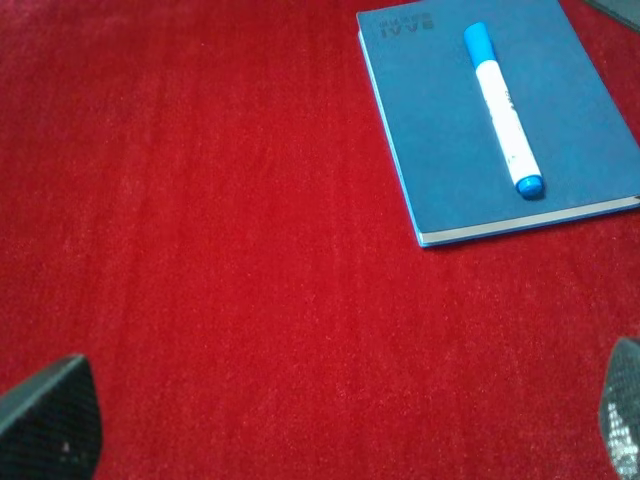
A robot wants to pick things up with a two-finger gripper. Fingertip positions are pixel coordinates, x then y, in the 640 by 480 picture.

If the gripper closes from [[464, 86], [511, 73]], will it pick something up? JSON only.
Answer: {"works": true}

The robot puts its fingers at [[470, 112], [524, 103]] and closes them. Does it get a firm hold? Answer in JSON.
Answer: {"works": true}

